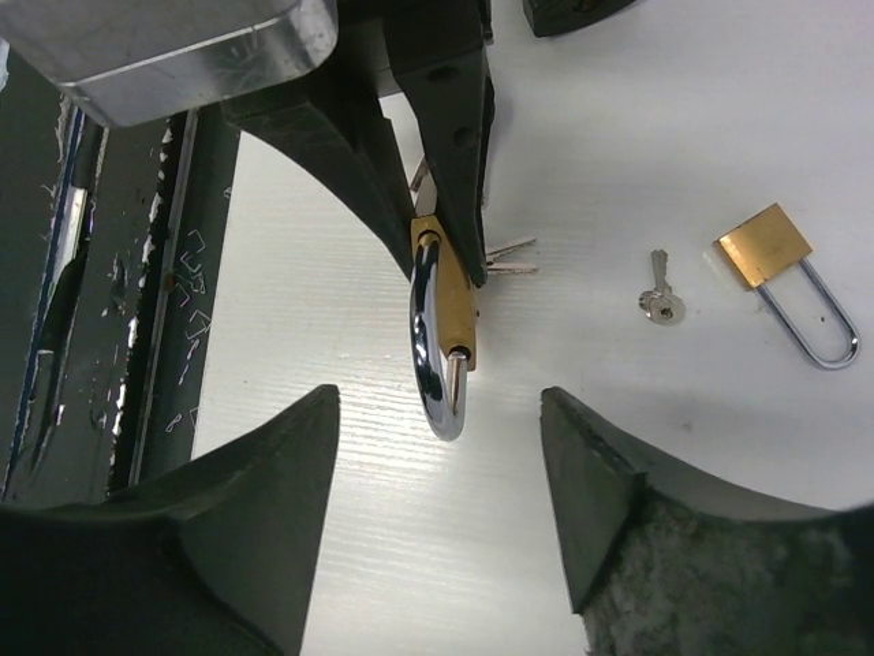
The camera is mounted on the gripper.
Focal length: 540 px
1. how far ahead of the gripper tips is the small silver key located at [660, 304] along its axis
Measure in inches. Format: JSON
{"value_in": 3.2}
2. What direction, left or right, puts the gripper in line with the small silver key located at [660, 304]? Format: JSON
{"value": "right"}
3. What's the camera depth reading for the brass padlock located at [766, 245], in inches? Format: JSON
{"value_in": 8.7}
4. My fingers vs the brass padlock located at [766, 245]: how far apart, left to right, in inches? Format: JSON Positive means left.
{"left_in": -5.4}
